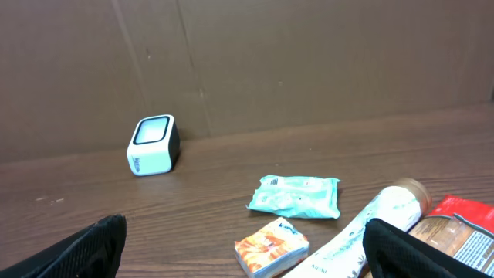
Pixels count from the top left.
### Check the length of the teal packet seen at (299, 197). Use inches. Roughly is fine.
The span of the teal packet seen at (299, 197) along its longest direction is 5 inches.

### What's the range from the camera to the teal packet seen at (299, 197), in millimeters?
The teal packet seen at (299, 197) appears at a camera distance of 349 millimeters.

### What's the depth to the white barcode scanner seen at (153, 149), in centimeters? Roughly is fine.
In camera coordinates, the white barcode scanner seen at (153, 149) has a depth of 52 centimeters.

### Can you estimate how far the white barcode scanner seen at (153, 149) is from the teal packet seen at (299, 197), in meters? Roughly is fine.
The teal packet seen at (299, 197) and the white barcode scanner seen at (153, 149) are 0.32 meters apart.

